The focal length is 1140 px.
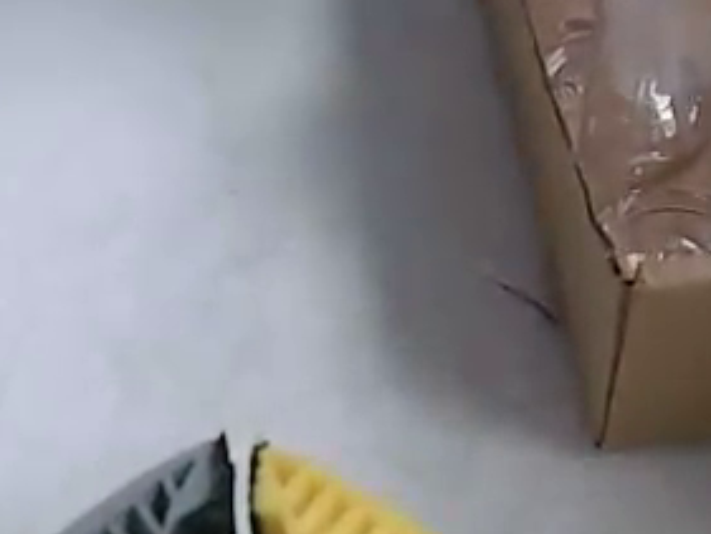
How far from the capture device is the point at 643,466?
0.652 ft

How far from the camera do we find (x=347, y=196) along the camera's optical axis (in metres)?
0.24

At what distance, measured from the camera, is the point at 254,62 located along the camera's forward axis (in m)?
0.27

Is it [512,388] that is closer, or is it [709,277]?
[709,277]

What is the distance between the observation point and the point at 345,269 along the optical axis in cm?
22.8

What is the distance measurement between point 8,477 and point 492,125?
0.12 meters

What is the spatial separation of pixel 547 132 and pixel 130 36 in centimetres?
12.0

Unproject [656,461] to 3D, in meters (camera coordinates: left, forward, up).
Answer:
(-0.052, 0.199, -0.033)

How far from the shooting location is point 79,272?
9.17 inches

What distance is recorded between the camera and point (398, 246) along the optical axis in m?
0.23

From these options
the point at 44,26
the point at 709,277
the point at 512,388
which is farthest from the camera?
the point at 44,26

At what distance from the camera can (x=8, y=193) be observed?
9.72 inches

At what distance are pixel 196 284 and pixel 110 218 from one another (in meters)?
0.03

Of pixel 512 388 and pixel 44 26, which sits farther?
pixel 44 26

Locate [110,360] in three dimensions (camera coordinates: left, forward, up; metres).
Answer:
(0.048, 0.220, -0.018)

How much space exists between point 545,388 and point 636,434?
1.9 cm

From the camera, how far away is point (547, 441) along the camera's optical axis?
0.666 ft

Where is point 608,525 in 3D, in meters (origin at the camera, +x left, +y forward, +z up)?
(-0.042, 0.193, -0.043)

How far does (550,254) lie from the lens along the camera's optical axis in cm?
22.0

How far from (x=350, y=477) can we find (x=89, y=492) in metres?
0.05

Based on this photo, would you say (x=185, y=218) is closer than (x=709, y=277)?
No

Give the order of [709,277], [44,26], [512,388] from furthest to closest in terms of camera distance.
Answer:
[44,26] > [512,388] > [709,277]
